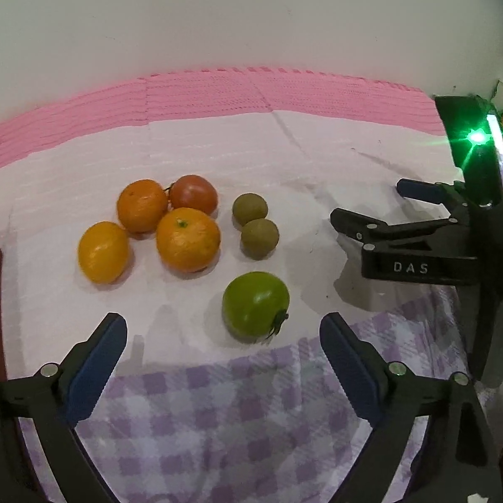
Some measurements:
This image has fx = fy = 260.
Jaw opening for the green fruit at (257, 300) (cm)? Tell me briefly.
Around 4 centimetres, I'd say.

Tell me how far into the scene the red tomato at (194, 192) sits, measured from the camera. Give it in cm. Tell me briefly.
It's roughly 18 centimetres from the lens.

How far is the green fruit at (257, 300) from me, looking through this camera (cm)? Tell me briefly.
About 14 centimetres from the camera.

